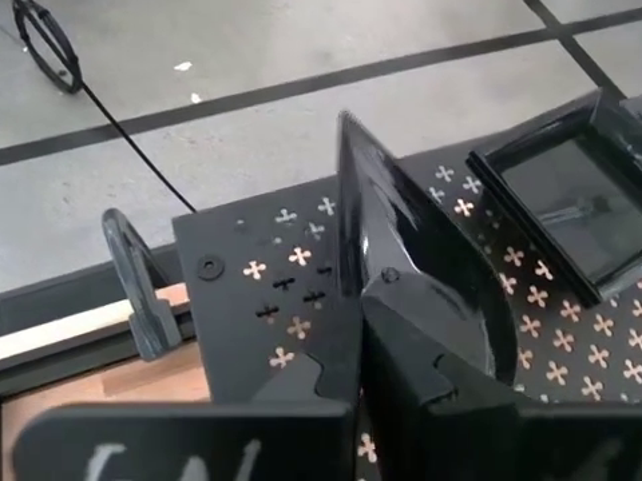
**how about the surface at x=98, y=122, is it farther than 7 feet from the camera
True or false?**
False

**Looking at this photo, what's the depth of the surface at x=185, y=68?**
It's 5.0 feet away.

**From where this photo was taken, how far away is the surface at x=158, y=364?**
I'd estimate 0.8 feet.

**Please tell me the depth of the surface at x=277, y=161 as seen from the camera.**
4.5 feet.

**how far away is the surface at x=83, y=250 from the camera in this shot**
The depth is 3.9 feet.

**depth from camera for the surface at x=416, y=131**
It's roughly 4.7 feet from the lens.

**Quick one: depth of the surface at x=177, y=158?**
It's 4.4 feet away.

